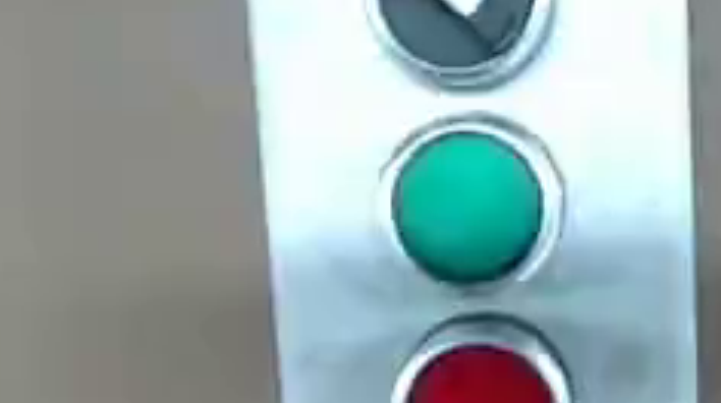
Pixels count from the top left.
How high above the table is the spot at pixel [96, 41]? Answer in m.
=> 0.00
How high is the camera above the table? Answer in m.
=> 0.26
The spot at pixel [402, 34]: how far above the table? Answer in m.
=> 0.08
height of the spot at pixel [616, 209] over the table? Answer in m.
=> 0.07
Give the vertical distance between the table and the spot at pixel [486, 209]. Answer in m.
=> 0.08
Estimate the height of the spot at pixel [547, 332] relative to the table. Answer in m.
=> 0.07
